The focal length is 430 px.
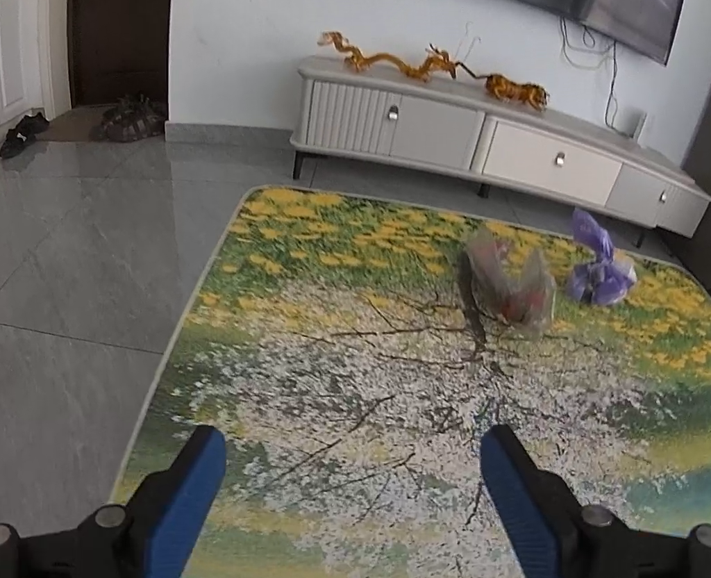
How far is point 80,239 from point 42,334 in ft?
1.297

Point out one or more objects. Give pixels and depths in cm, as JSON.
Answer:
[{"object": "purple bag", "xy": [600, 265], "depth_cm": 34.6}, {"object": "flower-print rug", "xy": [360, 404], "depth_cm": 23.9}, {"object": "low white TV cabinet", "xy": [499, 140], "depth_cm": 136.9}]

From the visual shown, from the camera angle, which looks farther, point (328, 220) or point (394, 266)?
point (328, 220)

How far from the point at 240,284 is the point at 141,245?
948 mm

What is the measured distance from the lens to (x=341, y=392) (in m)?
0.244

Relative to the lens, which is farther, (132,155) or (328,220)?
(132,155)

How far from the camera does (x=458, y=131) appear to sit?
1.356m

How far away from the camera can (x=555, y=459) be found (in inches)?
8.80

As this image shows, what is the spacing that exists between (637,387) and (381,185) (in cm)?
133.3

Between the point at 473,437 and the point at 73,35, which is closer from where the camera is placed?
the point at 473,437

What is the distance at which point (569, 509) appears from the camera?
71 millimetres

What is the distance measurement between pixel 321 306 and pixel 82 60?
2.664 meters

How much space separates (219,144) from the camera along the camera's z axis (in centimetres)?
168.2

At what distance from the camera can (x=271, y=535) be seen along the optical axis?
17.0 centimetres

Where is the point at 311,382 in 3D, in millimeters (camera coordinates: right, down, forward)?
(-26, 55, 247)

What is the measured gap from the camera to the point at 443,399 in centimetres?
25.0

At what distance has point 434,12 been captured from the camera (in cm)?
132.4

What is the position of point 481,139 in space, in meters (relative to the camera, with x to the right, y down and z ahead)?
(0.435, -0.521, 1.375)
